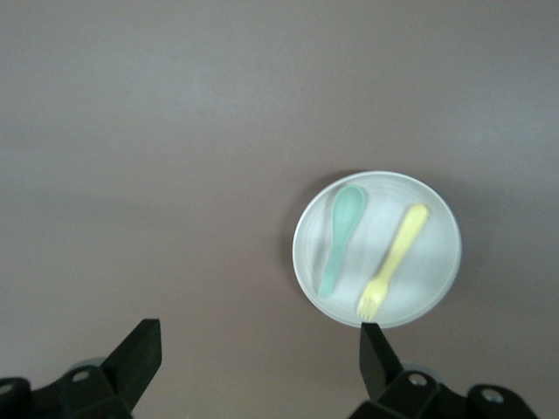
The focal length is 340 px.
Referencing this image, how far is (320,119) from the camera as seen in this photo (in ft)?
1.316

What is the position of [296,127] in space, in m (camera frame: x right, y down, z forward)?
(0.017, -0.103, 0.405)

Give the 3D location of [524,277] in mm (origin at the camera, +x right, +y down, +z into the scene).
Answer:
(307, 81, 426)

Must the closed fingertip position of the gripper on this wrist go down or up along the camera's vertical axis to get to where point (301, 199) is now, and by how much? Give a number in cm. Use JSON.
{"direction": "up", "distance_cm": 7.9}

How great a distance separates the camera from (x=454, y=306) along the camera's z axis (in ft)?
1.449

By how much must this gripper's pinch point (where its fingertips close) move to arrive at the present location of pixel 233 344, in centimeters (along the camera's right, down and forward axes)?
(-5.8, 12.3, 31.3)

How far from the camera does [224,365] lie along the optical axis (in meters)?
0.486

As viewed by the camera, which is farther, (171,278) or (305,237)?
(171,278)

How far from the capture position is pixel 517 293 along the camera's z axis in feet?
1.415

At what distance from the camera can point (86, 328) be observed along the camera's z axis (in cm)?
48.9

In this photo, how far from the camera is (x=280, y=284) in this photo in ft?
1.484

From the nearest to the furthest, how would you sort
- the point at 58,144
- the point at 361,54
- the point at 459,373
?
the point at 361,54, the point at 58,144, the point at 459,373

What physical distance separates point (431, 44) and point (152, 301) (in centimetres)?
47.7

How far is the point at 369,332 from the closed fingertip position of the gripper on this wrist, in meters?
0.055

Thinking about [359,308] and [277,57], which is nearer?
[277,57]

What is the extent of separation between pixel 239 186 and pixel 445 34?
0.954 ft

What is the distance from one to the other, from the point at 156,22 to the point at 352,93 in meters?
0.242

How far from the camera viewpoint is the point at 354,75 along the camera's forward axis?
0.387m

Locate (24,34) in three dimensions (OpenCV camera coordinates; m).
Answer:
(-0.309, -0.214, 0.403)

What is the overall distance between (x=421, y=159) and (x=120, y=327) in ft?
1.537

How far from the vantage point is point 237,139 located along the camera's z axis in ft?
1.356

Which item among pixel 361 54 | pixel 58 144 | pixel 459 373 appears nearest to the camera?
pixel 361 54

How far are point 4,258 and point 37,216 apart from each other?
0.286 feet

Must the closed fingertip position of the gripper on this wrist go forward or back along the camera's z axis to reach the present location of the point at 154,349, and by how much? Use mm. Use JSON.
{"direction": "back", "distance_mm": 19}

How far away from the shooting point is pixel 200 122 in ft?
1.351

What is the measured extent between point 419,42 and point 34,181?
50.9cm
